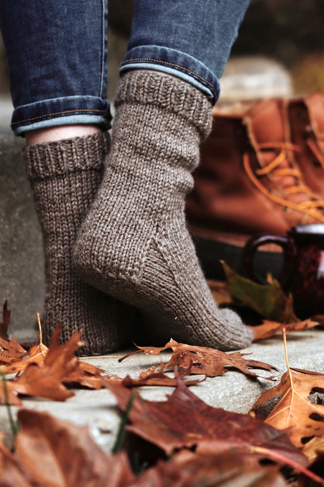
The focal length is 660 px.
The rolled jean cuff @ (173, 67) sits 27.5 in from the camera.
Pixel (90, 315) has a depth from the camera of 29.3 in.
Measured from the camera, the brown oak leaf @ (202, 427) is 20.3 in away.
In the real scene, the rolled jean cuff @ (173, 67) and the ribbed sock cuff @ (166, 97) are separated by 1.2 in, point to point.
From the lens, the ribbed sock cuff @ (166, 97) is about 27.6 in away.
